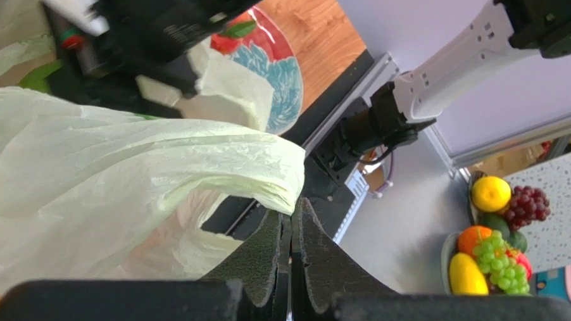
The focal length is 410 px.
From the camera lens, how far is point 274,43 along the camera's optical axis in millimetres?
602

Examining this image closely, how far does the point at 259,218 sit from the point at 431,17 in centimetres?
56.4

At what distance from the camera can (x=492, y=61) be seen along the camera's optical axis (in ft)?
1.430

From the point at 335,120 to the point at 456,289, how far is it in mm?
359

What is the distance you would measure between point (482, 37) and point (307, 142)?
27.4 cm

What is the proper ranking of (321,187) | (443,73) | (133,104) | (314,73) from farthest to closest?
(314,73), (321,187), (443,73), (133,104)

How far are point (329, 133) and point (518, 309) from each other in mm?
621

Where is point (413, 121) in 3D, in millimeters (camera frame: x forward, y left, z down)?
(560, -175, -54)

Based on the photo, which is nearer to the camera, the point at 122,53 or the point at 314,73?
the point at 122,53

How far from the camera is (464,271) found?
2.310ft

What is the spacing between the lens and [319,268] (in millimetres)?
85

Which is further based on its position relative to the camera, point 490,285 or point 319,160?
point 490,285

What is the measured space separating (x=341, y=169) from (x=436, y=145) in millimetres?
369

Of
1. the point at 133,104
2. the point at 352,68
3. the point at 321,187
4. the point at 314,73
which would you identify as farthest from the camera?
the point at 352,68

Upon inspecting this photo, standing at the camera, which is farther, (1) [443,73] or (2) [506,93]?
(2) [506,93]

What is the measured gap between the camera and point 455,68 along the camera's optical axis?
0.474 m

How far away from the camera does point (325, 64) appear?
71.2 centimetres

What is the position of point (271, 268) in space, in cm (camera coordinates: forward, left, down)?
(8.5, 0.3, 2.2)

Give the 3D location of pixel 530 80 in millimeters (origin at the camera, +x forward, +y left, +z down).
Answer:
(765, -467, -153)

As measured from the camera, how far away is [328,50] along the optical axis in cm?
73.5

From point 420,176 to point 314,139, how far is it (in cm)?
29.3

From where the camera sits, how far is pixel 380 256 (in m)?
0.637

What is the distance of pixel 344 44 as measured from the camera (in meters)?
0.779
